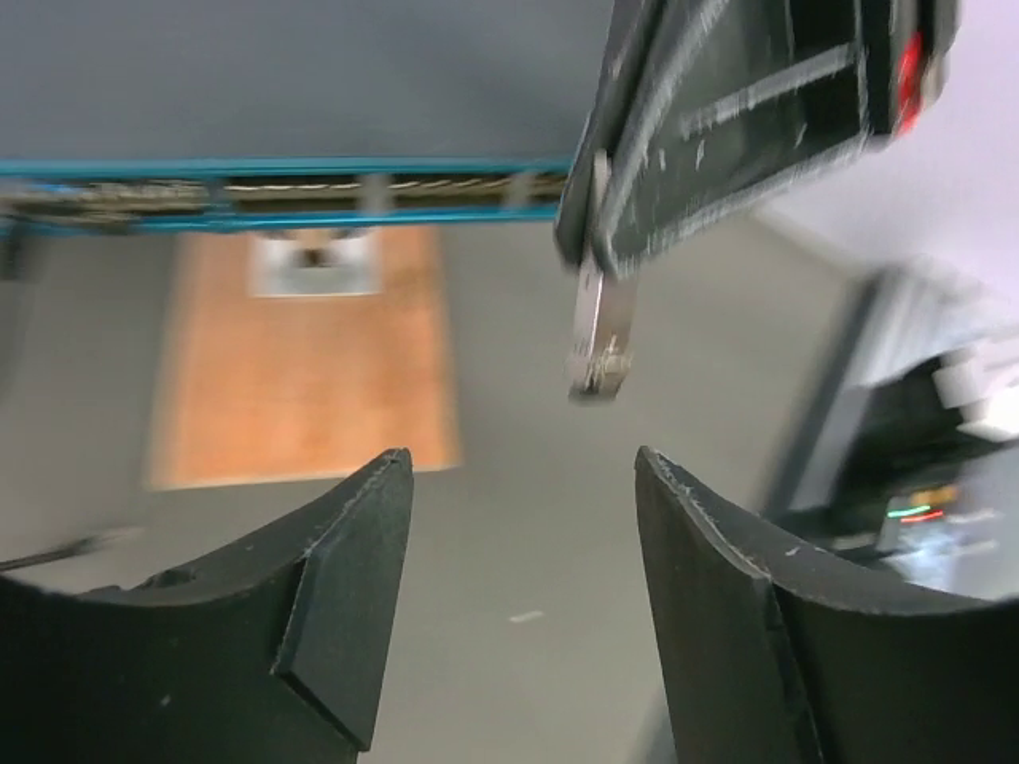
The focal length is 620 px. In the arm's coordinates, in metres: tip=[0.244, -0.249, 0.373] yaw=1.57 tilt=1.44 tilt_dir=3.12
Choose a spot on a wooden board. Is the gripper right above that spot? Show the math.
Wooden board: at (292, 389)
Spot straight below the gripper: (437, 670)
Offset right in the picture ≈ -0.139 m
Offset up in the picture ≈ 0.209 m
Picture right, in the arm's axes = (cos(yaw), sin(yaw)) = (cos(1.57), sin(1.57)) = (0.001, 1.000)
Picture up, in the arm's axes = (-sin(yaw), cos(yaw)) = (-1.000, 0.001)
Move = offset right · picture right + offset up · picture up = -0.139 · (0.001, 1.000) + 0.209 · (-1.000, 0.001) = (-0.209, -0.139) m
New position = tip + move = (0.244, -0.249) + (-0.209, -0.139) = (0.035, -0.388) m
Distance to move = √((-0.209)² + (-0.139)²) = 0.251 m
Lined up (within 0.02 m)? 0.251 ≥ 0.02, so no
